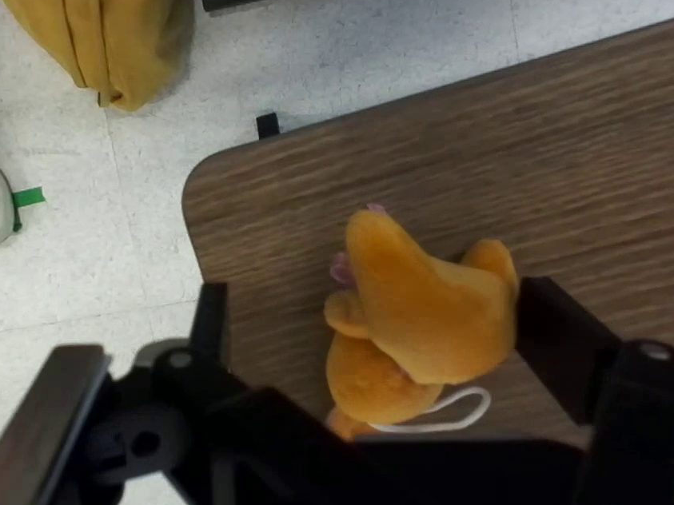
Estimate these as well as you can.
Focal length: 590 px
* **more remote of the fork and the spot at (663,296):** fork not found
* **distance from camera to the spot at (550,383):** 16.3 cm
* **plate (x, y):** not in this picture
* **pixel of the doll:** (430,313)
